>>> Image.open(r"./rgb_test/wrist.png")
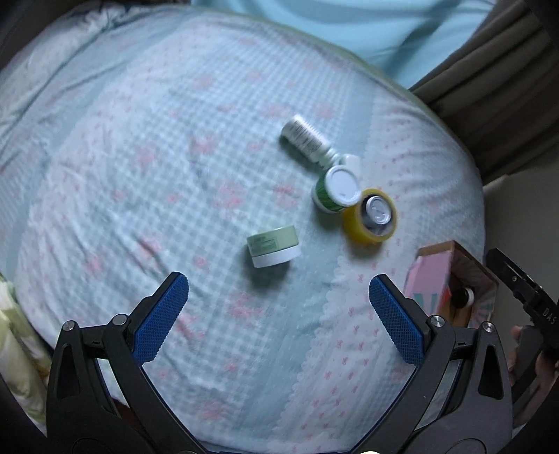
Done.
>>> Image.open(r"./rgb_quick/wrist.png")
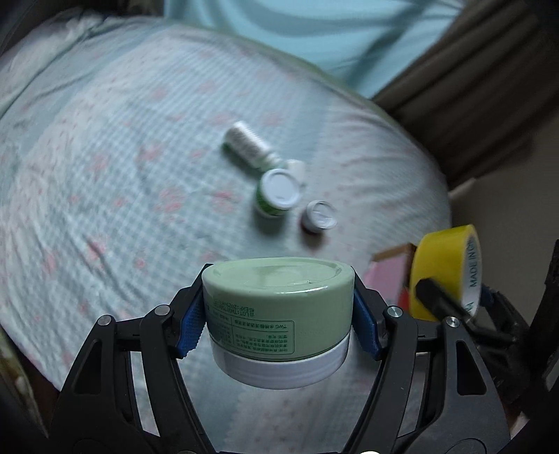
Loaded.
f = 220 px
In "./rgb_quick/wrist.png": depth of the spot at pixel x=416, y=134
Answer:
726 mm
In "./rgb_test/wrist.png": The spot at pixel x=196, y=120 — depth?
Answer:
342 mm
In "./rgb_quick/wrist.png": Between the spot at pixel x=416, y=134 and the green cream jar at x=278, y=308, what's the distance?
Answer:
951 mm
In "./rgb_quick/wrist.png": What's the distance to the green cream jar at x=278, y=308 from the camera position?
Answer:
59 mm
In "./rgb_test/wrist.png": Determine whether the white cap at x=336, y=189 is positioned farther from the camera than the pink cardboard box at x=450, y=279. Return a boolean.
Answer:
false
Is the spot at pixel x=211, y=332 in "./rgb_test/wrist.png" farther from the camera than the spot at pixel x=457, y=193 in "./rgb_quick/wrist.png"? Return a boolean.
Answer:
false
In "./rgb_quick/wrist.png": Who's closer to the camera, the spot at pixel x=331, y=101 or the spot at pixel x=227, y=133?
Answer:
the spot at pixel x=227, y=133
